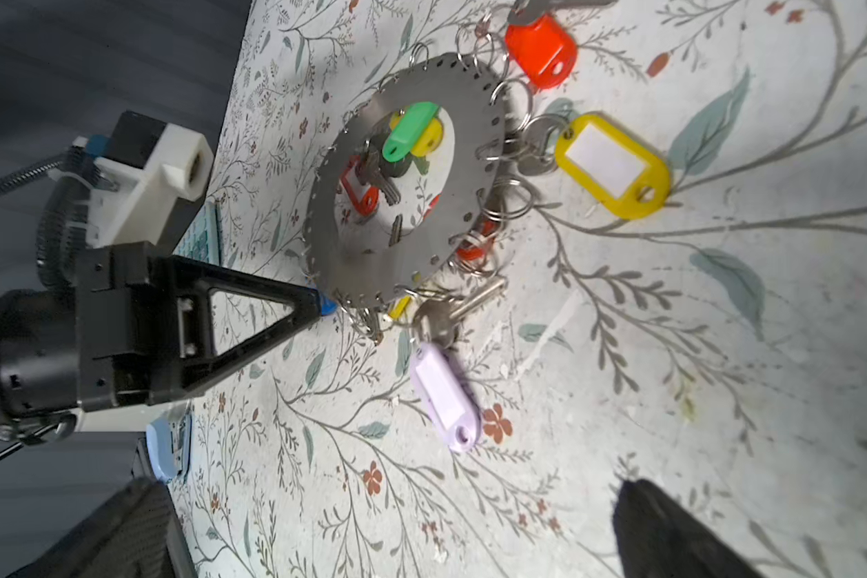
**Question:** If the grey disc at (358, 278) is handed over to where the yellow tag at (602, 155) sits, which way does it travel in the image, right or left?
**Answer:** Right.

**Question:** Seen from the camera, which direction should I sweep my arm to get from the grey disc over to the yellow tag at (602, 155): left or right?
**Answer:** Right.

**Question:** Scanning this photo from bottom to top, which of the yellow tag at (602, 155) or the grey disc do you reach last?
**Answer:** The yellow tag.

**Question:** Stretching a string straight from the camera to each, which of the yellow tag at (602, 155) or the grey disc needs more string?
**Answer:** The grey disc.

